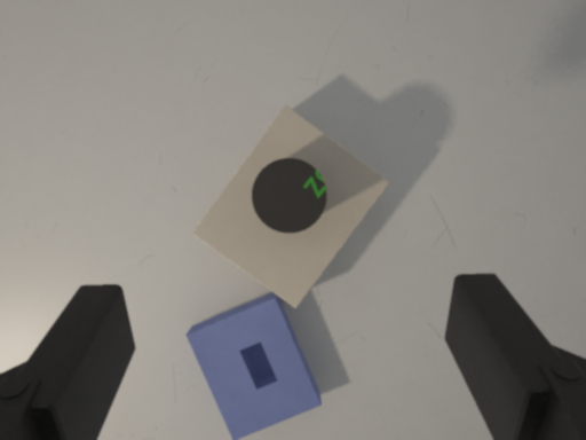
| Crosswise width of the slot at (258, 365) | 13 millimetres |
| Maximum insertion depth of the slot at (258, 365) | 11 millimetres |
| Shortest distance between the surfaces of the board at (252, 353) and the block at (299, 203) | 4 millimetres |
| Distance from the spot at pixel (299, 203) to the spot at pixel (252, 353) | 107 millimetres |
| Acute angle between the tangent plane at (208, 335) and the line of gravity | 90 deg |
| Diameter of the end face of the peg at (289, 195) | 33 millimetres |
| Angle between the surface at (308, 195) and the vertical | 90 deg |
